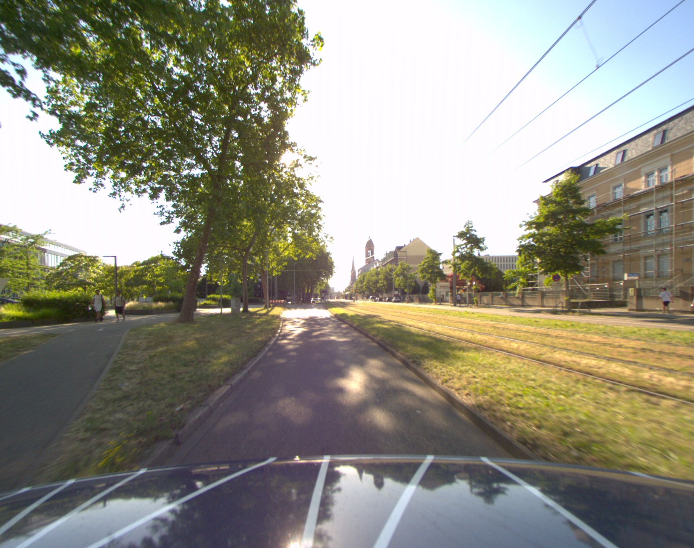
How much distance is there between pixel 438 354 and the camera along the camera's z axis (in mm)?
7491

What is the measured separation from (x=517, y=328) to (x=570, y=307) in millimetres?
16257

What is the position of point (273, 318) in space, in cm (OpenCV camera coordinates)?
(-559, 343, 2250)

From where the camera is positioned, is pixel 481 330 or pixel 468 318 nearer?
pixel 481 330

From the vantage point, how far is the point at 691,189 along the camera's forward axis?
2981 centimetres

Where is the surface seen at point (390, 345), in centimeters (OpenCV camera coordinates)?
(129, 219, 920)

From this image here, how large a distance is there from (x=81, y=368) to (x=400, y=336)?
9.02 m

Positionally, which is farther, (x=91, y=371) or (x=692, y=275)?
(x=692, y=275)

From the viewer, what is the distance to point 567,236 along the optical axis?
24764 mm

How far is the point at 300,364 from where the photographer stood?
24.9 feet

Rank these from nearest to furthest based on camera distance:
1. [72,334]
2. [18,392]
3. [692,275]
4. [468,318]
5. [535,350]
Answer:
[18,392] → [535,350] → [72,334] → [468,318] → [692,275]

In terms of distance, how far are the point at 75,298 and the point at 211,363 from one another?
1507 cm

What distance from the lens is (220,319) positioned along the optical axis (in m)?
19.7

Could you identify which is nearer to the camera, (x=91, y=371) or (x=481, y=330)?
(x=91, y=371)

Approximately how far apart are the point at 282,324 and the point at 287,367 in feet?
38.1

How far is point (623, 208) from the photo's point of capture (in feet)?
119

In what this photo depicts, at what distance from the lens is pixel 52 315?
14.2 m

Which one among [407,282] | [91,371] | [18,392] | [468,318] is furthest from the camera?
[407,282]

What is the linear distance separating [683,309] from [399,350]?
2444cm

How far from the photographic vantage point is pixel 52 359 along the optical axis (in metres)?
6.90

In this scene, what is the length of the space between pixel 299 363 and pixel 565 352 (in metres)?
6.64

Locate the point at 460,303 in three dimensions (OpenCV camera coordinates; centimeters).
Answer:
(1773, 489, 4945)

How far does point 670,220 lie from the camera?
3147cm
